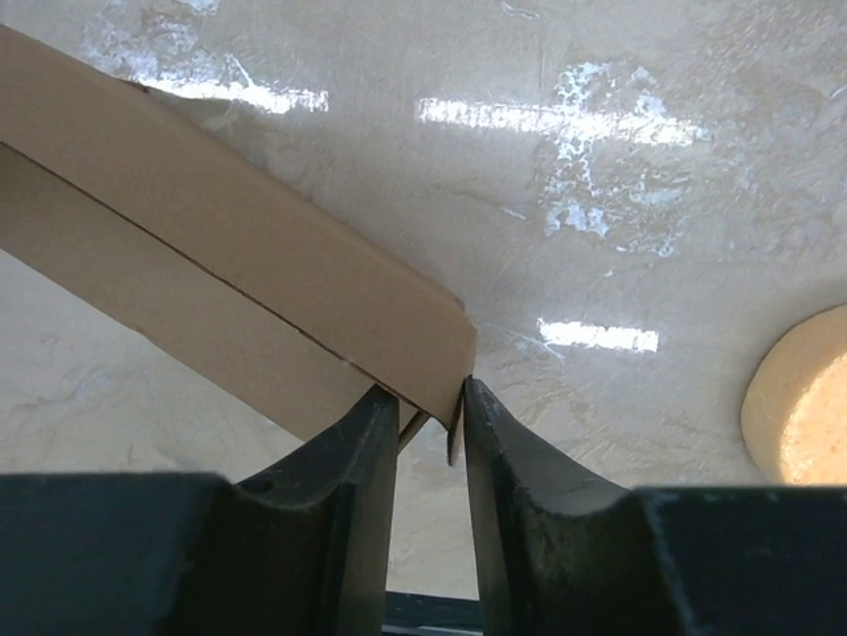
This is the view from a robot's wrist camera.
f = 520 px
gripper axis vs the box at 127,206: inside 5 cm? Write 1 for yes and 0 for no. 0
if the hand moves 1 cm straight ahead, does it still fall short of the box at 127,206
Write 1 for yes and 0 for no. 1
